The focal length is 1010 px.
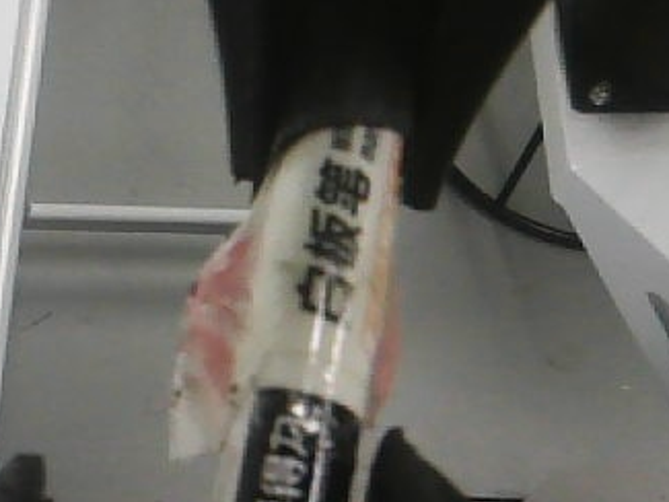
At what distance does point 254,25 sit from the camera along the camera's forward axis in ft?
0.412

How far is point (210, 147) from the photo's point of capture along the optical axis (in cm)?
129.9

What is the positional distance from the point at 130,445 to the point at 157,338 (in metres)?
0.134

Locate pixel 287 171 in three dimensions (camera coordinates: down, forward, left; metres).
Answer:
(-0.010, 0.132, 0.006)

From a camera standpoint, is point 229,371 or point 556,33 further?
point 556,33

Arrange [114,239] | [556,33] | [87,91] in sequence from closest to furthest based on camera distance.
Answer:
[556,33] → [114,239] → [87,91]

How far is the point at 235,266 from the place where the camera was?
0.132 metres

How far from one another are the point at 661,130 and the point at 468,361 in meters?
0.798

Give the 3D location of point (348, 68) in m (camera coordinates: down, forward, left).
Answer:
(-0.023, 0.129, -0.002)

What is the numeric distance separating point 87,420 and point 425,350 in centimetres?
40.6

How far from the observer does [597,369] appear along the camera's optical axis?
122.8 cm

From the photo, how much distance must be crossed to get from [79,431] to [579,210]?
0.807m

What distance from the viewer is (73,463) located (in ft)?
3.581

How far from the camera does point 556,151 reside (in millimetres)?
438

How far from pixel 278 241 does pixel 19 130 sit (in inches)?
14.81

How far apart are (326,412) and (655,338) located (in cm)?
39.0

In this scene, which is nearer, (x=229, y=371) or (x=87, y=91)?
(x=229, y=371)

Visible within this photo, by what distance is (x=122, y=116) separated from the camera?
130.8cm

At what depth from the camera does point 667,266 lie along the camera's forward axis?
43.5 cm

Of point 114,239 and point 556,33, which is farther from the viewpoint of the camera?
point 114,239

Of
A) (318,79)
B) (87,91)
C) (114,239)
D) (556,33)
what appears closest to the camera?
(318,79)

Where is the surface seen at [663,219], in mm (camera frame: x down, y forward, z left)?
(-13, 433, -133)

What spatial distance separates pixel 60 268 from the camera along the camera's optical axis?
47.40 inches
